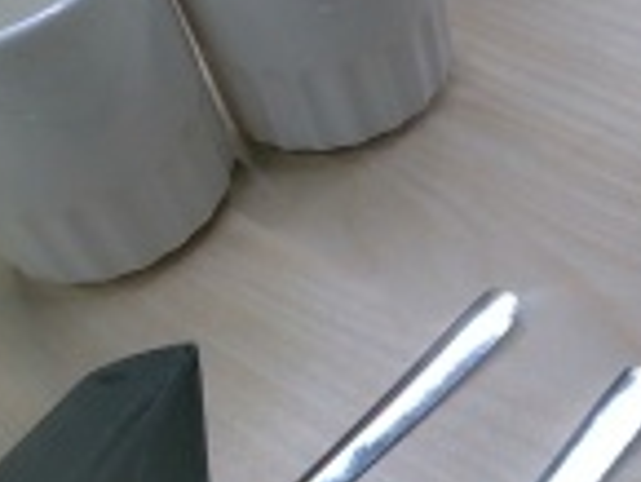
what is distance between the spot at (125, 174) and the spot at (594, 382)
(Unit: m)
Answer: 0.107 meters
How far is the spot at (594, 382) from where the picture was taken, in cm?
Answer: 18.0 centimeters
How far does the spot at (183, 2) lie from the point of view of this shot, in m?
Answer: 0.223 meters
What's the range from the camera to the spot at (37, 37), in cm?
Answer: 18.7 centimeters
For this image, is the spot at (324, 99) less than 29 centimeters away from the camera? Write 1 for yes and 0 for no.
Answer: 1
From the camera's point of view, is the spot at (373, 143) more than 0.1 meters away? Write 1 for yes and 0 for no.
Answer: 1
